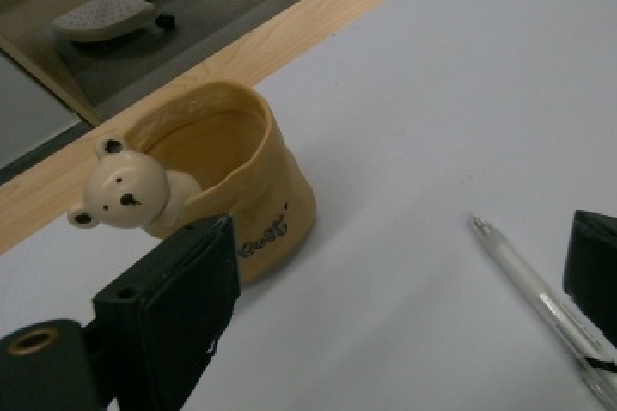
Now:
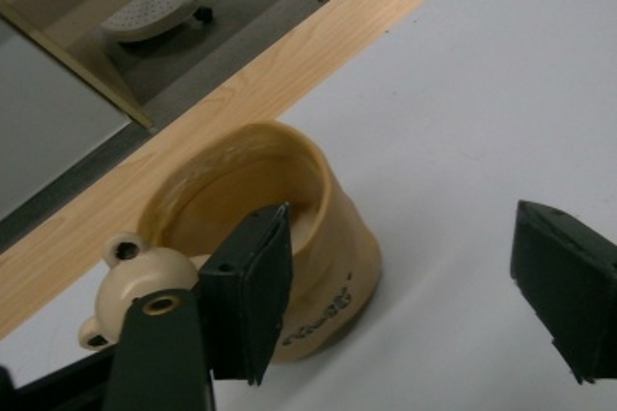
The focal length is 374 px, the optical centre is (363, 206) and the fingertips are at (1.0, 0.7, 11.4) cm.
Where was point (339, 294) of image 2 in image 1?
[276, 220]
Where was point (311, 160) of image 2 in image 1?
[260, 113]
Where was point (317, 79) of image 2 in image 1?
[271, 72]
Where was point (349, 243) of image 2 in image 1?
[286, 175]
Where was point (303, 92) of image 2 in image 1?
[259, 81]
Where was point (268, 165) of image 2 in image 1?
[224, 122]
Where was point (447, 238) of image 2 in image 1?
[371, 191]
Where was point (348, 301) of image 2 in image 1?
[284, 230]
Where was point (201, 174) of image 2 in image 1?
[168, 121]
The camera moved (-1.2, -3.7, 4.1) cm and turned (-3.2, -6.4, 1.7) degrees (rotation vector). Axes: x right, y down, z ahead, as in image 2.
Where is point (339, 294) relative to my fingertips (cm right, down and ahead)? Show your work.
In image 1: (276, 220)
Lens distortion: small
Without the rotation = (276, 220) rotated by (3.2, 6.4, -1.7) degrees = (319, 201)
Parallax in y = 201 - 294 = -93 px
Pixels from centre = 201 - 206 = -5 px
Depth = (focal length * move down - pixels from centre * move ahead) / parallax = (374 * (-3.7) - (-5) * 4.1) / (-93) = (-1383.8 - (-20.5)) / (-93) = -1363.3 / (-93) = 14.7 cm
Right of the camera = (x - centre x) * depth / focal length = (339 - 363) * 14.7 / 374 = -0.9 cm
Down from the camera = (y - centre y) * depth / focal length = (294 - 206) * 14.7 / 374 = 3.5 cm
From the fingertips = (right, down, depth) - fingertips = (-0.9, 3.5, 14.7) - (1.0, 0.7, 11.4) = (-1.9, 2.8, 3.3) cm
If I closed now, would that point be between the fingertips? no
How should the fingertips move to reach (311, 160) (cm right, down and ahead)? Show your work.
In image 1: (260, 113)
Lens distortion: small
Without the rotation = (260, 113) rotated by (3.2, 6.4, -1.7) degrees = (300, 96)
Parallax in y = 96 - 160 = -64 px
Pixels from centre = 96 - 206 = -110 px
Depth = (focal length * move down - pixels from centre * move ahead) / parallax = (374 * (-3.7) - (-110) * 4.1) / (-64) = (-1383.8 - (-451)) / (-64) = -932.8 / (-64) = 14.6 cm
Right of the camera = (x - centre x) * depth / focal length = (311 - 363) * 14.6 / 374 = -2.0 cm
Down from the camera = (y - centre y) * depth / focal length = (160 - 206) * 14.6 / 374 = -1.8 cm
From the fingertips = (right, down, depth) - fingertips = (-2.0, -1.8, 14.6) - (1.0, 0.7, 11.4) = (-3.0, -2.5, 3.2) cm
If I closed now, would that point be between the fingertips? no
